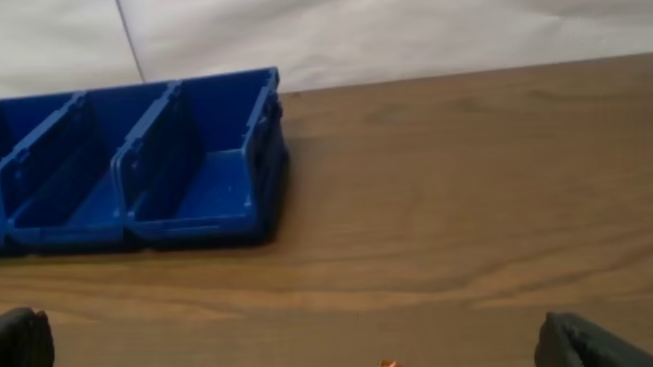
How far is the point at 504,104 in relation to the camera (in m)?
0.522

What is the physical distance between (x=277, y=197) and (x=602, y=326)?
247mm

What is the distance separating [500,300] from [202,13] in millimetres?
415

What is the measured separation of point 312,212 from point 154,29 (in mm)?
302

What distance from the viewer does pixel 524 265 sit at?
1.116 feet

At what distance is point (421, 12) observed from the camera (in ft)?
1.767

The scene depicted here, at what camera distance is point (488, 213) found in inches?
15.22

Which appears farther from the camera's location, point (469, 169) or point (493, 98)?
point (493, 98)

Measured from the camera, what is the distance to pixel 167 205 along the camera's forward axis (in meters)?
0.417

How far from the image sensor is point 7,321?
3.36 inches

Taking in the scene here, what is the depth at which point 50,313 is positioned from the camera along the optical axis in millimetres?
359

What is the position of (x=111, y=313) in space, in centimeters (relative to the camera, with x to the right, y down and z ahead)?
(-14.5, 8.7, 35.1)

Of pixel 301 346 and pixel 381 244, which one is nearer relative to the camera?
pixel 301 346

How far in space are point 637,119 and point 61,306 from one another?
1.613ft

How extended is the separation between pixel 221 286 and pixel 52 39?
0.404 metres

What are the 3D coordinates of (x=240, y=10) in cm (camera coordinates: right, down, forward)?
(-9.1, -18.5, 54.6)

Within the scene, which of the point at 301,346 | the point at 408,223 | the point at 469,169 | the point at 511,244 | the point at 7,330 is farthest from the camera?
the point at 469,169

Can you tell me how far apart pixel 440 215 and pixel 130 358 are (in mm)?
231

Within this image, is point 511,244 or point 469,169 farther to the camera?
point 469,169

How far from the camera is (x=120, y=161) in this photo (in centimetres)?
36.1

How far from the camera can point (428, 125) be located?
50.9cm

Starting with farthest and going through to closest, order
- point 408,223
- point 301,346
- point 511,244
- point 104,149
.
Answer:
point 104,149 > point 408,223 > point 511,244 > point 301,346

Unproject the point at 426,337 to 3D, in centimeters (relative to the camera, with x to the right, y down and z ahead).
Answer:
(5.6, 8.6, 30.4)
